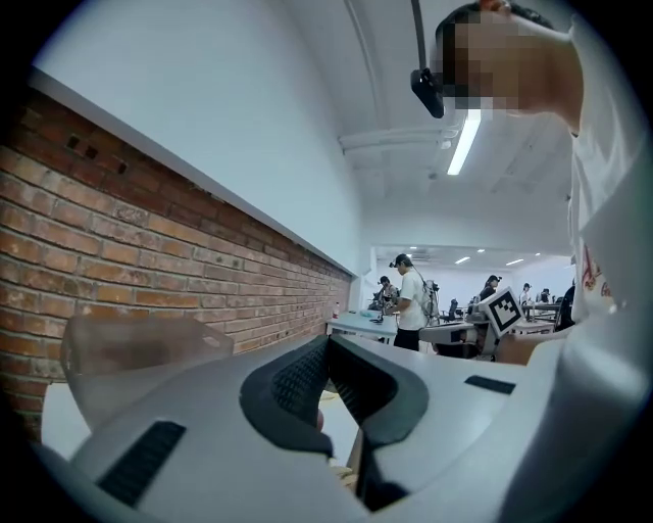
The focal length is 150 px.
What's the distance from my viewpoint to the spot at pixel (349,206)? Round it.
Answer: 7 feet
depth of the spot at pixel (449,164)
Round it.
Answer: 5 feet
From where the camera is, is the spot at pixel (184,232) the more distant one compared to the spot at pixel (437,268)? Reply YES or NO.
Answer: NO
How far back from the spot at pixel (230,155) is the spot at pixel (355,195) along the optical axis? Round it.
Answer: 6 feet
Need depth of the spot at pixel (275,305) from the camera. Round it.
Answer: 3 feet
